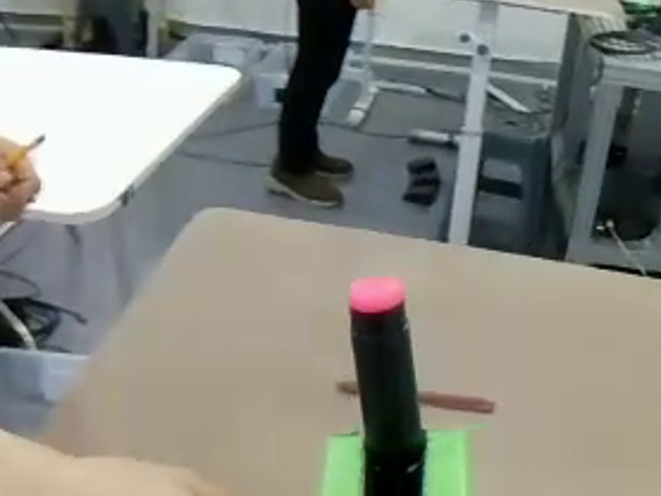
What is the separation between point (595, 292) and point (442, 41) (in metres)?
3.573

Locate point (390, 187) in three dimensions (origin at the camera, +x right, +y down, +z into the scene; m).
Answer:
(0.220, -0.226, 3.207)

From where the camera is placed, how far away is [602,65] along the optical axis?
7.520 feet

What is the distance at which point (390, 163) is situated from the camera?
3397mm

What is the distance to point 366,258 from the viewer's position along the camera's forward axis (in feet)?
3.169

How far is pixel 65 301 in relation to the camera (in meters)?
2.467

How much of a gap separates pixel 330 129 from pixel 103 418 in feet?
9.871

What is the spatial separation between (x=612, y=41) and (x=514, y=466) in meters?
2.047

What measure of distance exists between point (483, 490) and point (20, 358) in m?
1.390

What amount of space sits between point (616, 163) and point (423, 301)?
2184mm

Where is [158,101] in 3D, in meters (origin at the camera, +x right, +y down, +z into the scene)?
(-0.272, -0.230, 1.333)

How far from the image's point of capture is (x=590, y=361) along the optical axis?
82.6 cm

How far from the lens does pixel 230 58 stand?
4212mm

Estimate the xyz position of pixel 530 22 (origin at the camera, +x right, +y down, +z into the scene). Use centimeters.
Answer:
(99.6, -113.8, 417.4)

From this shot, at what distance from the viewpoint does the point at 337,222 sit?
116.82 inches

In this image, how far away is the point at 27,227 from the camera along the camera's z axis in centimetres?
282.2

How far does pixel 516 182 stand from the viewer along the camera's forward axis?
3012 mm

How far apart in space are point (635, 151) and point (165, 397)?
248.9cm
